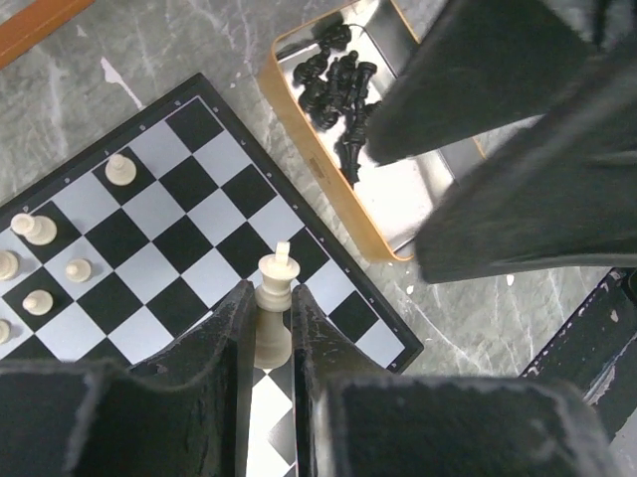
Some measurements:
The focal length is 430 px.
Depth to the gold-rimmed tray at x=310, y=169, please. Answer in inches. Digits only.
14.1
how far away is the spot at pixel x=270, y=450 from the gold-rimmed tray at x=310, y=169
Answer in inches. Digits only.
8.6
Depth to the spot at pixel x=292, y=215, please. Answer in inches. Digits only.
13.1
